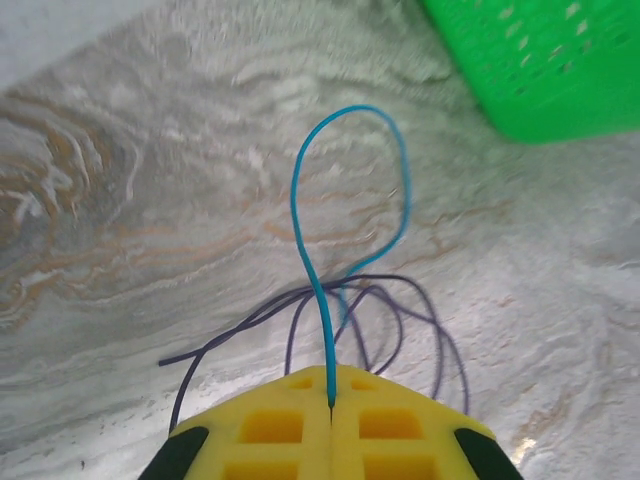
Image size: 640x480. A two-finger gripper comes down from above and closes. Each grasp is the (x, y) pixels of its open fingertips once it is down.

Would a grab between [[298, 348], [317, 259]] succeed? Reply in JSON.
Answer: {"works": true}

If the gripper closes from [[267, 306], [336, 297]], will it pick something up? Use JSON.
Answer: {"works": true}

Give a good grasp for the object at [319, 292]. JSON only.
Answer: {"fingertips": [[287, 363], [320, 245]]}

